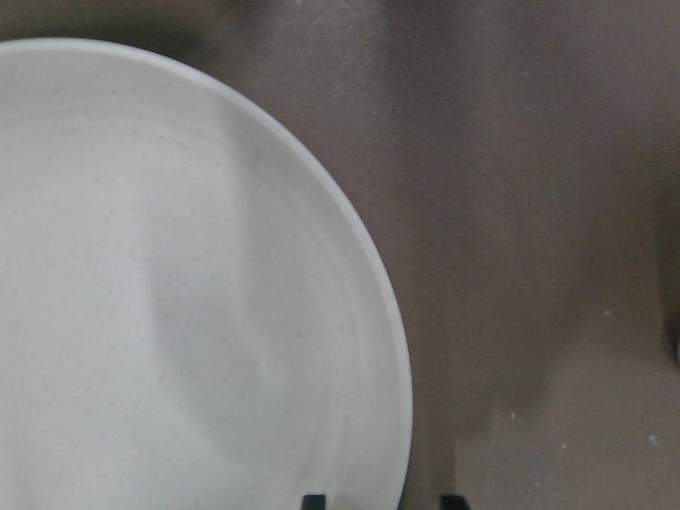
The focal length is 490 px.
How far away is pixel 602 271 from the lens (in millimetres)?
152

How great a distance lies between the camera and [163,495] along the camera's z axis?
16.5cm

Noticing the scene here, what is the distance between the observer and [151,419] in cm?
16.4

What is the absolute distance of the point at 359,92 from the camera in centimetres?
15.3

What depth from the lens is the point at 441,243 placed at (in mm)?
155

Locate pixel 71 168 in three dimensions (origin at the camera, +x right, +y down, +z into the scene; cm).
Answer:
(-8.7, -2.7, 15.8)

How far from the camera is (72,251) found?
6.35 inches

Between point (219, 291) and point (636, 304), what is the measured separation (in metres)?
0.131

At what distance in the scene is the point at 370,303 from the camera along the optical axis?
142mm

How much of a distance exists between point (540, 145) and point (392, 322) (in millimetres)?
71

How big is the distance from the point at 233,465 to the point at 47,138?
0.121 m

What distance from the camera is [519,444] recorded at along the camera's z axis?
0.519ft

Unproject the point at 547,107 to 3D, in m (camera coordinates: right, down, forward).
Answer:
(0.063, -0.044, 0.149)

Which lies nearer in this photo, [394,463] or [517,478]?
[394,463]

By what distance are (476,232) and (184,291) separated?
0.313ft

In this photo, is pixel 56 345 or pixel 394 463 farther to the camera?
pixel 56 345

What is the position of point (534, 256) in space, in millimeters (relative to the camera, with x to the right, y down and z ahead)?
(60, 1, 153)

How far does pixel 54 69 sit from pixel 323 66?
77 mm

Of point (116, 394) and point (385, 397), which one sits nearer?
point (385, 397)

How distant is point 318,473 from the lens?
15.8 cm

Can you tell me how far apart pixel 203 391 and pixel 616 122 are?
0.508 ft
